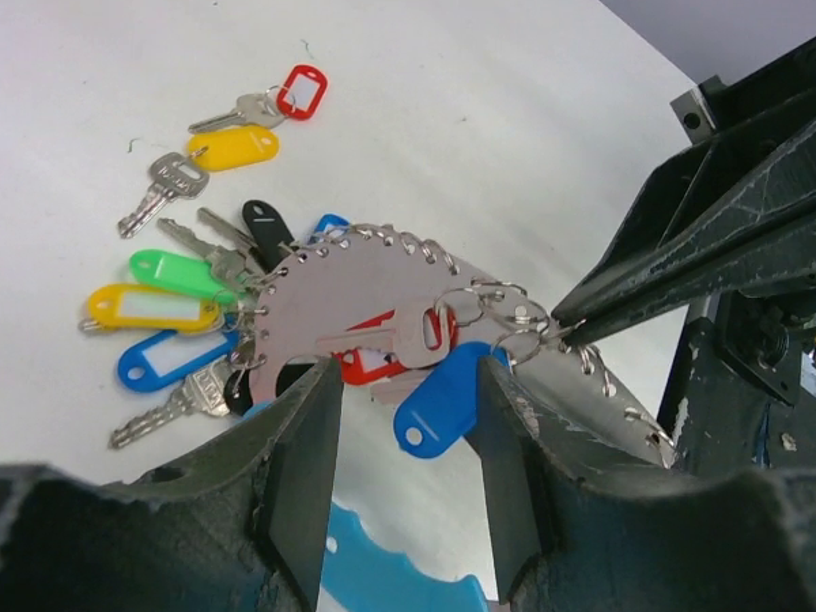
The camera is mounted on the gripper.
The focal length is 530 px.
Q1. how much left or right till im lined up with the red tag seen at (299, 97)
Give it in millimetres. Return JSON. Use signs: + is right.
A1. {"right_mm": -63}

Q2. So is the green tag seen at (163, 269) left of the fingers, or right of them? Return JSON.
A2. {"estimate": "left"}

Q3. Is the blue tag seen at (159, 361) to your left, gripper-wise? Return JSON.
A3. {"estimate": true}

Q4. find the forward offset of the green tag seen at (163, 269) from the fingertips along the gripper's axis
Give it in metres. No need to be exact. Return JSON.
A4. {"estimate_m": 0.07}

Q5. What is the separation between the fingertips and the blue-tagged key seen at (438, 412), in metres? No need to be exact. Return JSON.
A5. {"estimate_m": 0.03}

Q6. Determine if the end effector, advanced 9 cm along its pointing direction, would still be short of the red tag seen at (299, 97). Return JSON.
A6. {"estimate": true}

